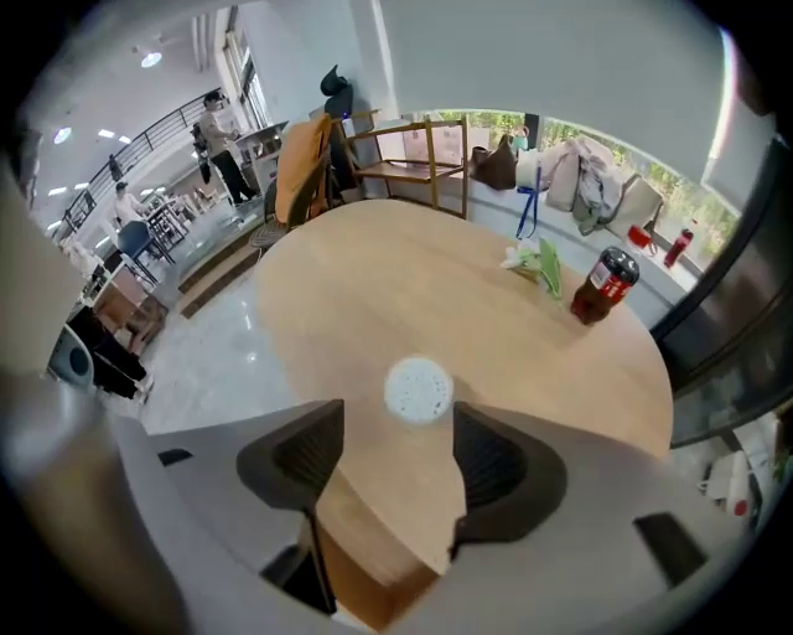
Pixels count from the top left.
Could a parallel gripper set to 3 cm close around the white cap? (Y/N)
N
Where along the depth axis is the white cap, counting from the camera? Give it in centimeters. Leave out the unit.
15.8
